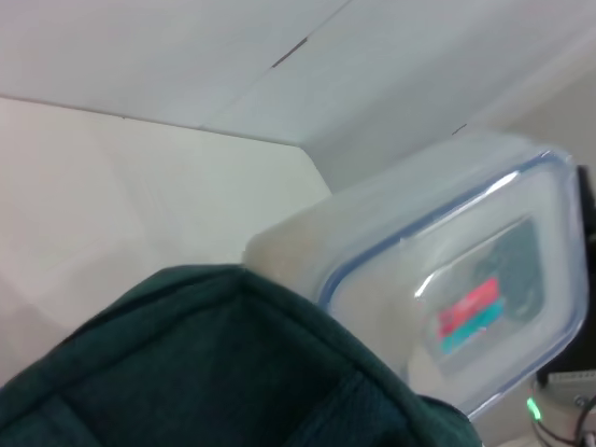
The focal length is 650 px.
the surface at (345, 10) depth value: 60.2 centimetres
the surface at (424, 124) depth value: 112.5 centimetres
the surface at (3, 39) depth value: 40.4 centimetres
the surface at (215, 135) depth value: 69.5 centimetres
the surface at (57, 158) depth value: 46.5 centimetres
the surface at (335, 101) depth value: 80.2 centimetres
